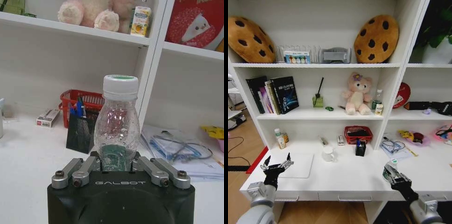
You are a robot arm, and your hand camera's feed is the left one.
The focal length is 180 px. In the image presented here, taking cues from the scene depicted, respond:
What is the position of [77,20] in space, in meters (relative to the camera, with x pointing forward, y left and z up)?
(0.526, 0.101, 0.267)

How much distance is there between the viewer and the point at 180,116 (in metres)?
0.808

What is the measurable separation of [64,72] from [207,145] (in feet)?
2.205

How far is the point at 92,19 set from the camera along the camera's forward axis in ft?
1.880

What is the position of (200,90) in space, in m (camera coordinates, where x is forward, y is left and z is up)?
(0.772, -0.366, 0.089)

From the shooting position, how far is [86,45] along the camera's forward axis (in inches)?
28.75

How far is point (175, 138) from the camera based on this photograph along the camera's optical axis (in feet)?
2.207

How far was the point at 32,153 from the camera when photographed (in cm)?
48.0

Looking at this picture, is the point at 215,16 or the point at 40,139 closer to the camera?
the point at 40,139

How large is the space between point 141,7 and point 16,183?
53.5cm

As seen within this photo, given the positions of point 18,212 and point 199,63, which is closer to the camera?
point 18,212

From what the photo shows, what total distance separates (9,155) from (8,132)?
5.10 inches

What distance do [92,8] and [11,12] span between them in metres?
0.339

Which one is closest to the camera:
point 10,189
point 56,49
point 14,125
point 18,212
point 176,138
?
point 18,212

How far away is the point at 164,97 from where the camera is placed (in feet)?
2.577

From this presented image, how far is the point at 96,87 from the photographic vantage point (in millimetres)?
781

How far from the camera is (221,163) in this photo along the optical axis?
614mm

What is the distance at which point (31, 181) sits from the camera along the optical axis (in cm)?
38.5

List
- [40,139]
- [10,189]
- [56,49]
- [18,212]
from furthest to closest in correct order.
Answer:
[56,49] → [40,139] → [10,189] → [18,212]

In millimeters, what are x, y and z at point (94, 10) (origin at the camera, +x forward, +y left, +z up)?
(566, 56, 318)

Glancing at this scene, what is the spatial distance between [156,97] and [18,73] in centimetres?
60.3

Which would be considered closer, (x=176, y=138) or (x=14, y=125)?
(x=14, y=125)

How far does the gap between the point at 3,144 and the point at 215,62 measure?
2.526ft
